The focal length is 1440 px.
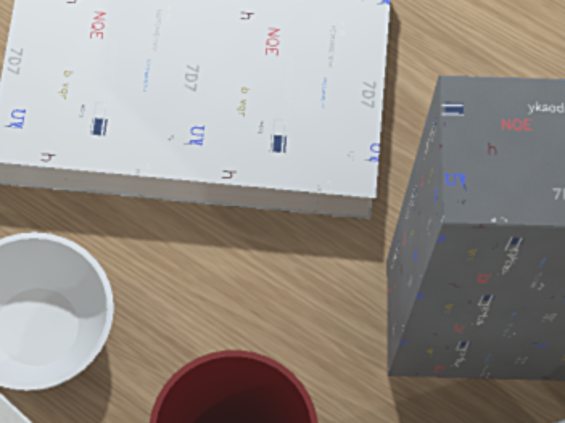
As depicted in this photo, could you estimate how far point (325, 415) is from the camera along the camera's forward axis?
730 mm

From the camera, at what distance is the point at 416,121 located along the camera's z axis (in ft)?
2.612

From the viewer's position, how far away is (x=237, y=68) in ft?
2.535

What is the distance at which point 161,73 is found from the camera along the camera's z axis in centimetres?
77.0

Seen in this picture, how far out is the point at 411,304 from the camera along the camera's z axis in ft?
2.107
